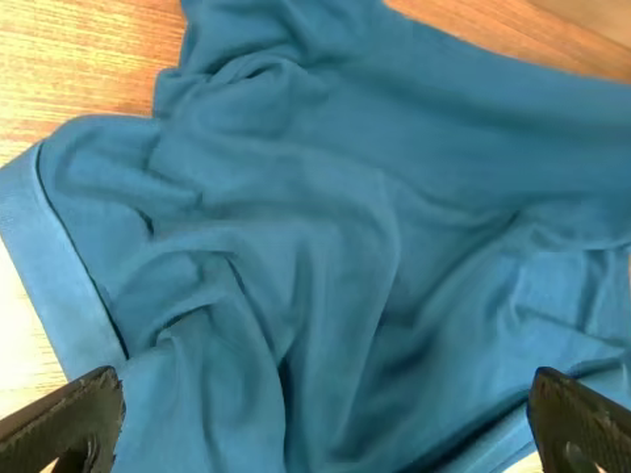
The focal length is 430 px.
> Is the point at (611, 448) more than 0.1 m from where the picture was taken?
Nope.
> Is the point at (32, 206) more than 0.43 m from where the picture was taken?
Nope.
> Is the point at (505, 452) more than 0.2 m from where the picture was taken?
Yep.
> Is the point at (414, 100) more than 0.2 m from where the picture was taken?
Yep.
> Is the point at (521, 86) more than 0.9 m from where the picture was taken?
Nope.
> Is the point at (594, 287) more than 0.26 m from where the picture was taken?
Yep.
